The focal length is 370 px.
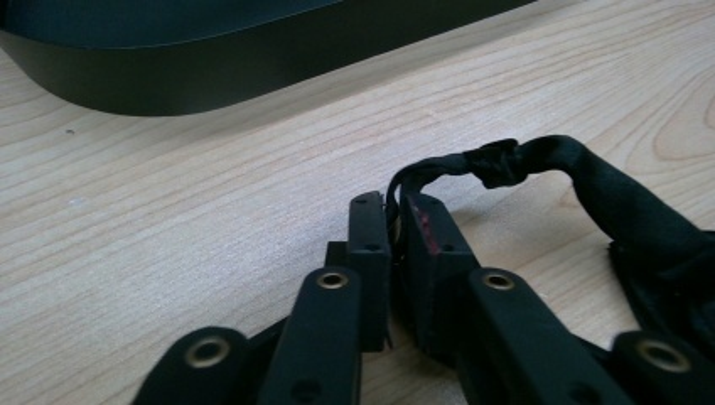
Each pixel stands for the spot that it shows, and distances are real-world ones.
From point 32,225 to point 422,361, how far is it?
4.92 inches

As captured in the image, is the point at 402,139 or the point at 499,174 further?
the point at 402,139

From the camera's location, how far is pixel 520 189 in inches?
4.93

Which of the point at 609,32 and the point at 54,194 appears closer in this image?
the point at 54,194

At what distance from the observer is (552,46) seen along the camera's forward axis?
0.526ft

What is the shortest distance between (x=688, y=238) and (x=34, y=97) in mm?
212

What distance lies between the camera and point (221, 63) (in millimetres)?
121

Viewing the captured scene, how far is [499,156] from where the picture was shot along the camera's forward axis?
0.303 ft

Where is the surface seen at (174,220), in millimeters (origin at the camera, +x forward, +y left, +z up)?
(116, 58, -5)

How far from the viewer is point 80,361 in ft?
0.314

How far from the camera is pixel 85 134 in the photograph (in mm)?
130

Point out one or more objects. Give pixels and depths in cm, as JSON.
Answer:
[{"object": "thin strap", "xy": [439, 167], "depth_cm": 9.5}]

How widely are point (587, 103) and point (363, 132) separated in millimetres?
91

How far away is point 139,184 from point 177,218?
0.020 meters

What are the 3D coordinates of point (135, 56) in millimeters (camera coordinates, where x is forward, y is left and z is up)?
(110, 67, 44)

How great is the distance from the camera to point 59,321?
100mm

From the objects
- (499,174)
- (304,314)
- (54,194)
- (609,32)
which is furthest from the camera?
(609,32)

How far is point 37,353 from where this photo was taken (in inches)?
3.79
